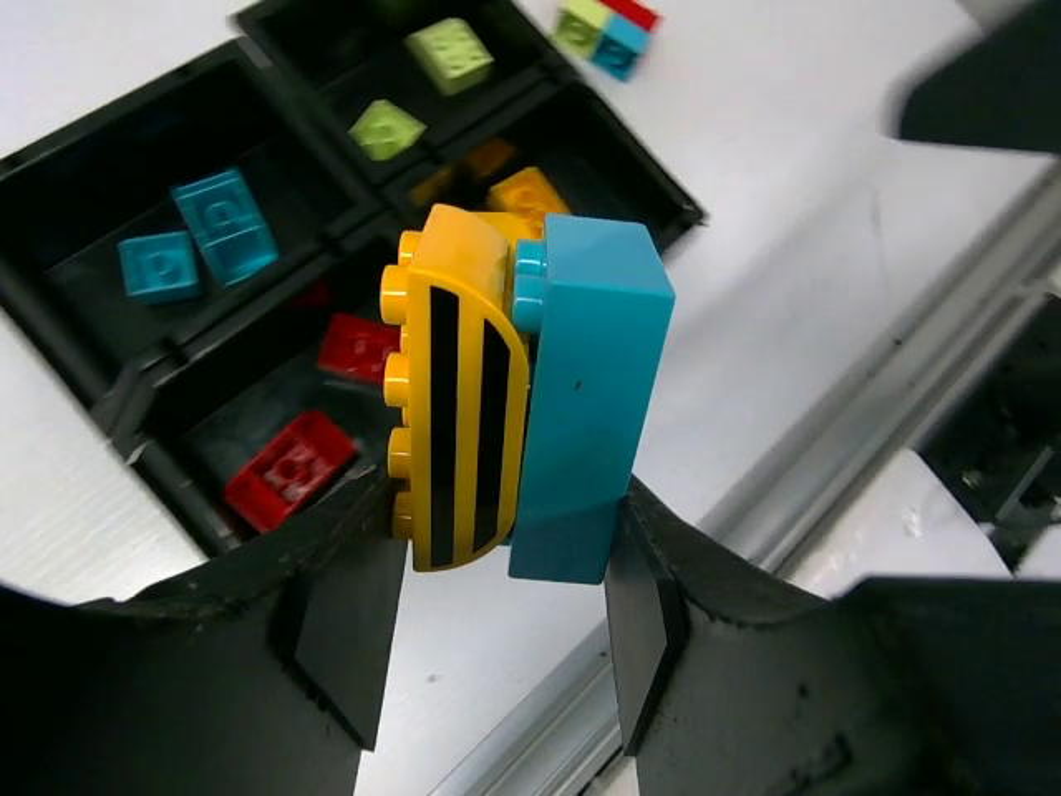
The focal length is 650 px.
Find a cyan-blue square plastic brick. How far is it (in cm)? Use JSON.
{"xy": [222, 216], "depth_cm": 35.3}
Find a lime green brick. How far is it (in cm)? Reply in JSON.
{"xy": [448, 48], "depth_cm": 42.5}
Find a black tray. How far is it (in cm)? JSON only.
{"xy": [90, 186], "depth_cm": 33.5}
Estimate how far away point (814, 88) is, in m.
0.517
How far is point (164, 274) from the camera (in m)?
0.354
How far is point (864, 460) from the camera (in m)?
0.468
